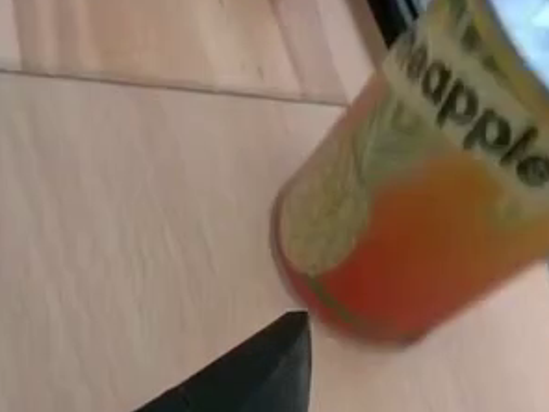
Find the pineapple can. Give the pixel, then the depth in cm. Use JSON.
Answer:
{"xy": [472, 154], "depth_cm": 11.7}

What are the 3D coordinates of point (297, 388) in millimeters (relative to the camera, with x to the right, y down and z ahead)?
(4, 28, 93)

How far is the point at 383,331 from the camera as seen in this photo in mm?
169

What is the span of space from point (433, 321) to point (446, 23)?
0.276ft

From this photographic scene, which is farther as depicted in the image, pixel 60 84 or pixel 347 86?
pixel 347 86

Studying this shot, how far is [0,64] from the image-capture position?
234 mm

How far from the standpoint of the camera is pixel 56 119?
0.577ft

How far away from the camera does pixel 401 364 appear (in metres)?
0.177

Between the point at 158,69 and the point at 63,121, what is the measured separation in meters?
0.092

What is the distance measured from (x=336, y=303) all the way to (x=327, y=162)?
39 mm

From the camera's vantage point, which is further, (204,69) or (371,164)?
(204,69)

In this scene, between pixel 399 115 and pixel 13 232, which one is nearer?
pixel 399 115

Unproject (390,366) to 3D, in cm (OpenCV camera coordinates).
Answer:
(3.5, 4.8, 17.5)

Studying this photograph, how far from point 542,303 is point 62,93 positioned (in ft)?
0.575

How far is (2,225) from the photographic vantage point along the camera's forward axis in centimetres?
15.7

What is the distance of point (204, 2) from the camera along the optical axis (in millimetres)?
293

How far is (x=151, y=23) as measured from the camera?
10.76 inches

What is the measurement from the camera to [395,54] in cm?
13.8
